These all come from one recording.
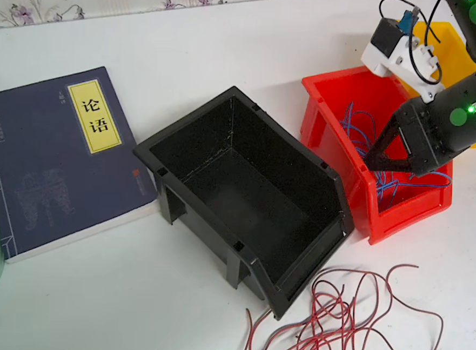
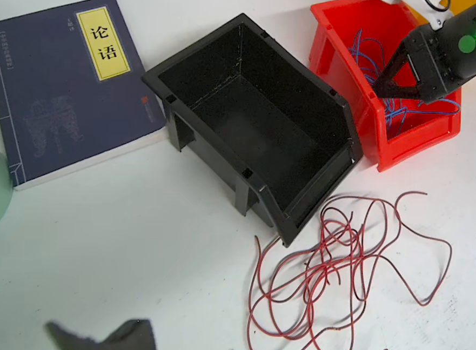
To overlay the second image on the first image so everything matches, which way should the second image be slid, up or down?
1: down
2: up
1: down
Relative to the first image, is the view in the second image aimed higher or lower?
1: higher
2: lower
2: lower
